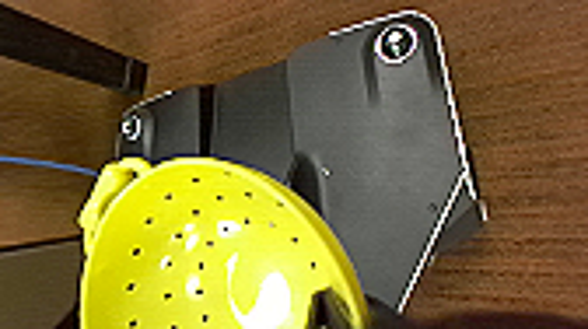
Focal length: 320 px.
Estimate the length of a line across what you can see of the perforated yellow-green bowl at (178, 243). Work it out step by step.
Actual size: about 10.2 cm
Edge pixels: (85, 243), (337, 243)
Size in pixels = 337 - 85 = 252 px
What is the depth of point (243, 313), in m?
0.14
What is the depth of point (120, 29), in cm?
100.7
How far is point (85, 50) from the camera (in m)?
0.91
